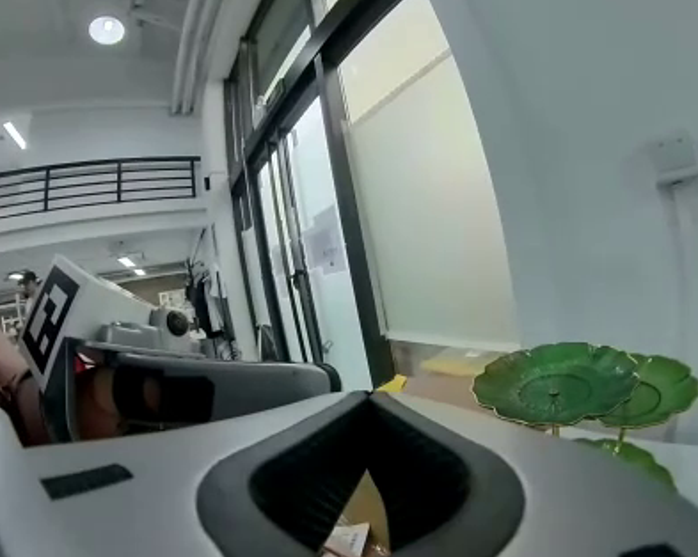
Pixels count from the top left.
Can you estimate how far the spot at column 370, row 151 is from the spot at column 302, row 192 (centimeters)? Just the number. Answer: 78.8
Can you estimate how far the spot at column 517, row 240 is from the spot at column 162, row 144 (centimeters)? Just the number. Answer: 545.3
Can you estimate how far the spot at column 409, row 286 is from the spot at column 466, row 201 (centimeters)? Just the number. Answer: 51.2
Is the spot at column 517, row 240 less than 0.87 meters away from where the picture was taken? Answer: yes
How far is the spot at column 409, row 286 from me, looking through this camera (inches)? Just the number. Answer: 51.6
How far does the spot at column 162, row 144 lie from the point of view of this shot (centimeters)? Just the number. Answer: 389.1
